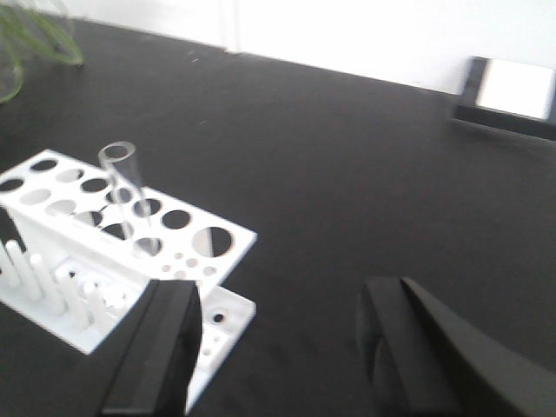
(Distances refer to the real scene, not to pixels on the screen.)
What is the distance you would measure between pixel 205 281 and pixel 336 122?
16.98 inches

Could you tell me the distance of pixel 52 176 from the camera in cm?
37.4

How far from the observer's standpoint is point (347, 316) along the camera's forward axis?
1.243 ft

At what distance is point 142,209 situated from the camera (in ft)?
0.895

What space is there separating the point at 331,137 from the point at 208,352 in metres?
0.379

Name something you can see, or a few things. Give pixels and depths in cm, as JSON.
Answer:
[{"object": "rack", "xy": [193, 239], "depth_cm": 32.2}, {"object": "test tube", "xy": [127, 188], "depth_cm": 25.6}]

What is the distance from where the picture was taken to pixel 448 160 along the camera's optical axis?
58.4cm

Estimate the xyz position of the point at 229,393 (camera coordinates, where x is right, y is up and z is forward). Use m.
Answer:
(-0.036, -0.149, 0.321)

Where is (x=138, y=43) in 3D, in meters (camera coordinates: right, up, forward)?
(-0.295, 0.317, 0.912)

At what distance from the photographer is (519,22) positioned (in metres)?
0.624

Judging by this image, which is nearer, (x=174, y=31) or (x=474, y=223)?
(x=474, y=223)

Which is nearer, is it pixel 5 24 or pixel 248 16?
pixel 5 24

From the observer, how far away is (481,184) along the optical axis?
54.1cm

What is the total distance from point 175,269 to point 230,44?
676 millimetres

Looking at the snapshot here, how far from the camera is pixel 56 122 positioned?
0.637 metres

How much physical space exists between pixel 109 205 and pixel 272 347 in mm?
176

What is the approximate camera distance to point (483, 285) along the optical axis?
41.1cm

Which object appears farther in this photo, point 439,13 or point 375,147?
point 439,13
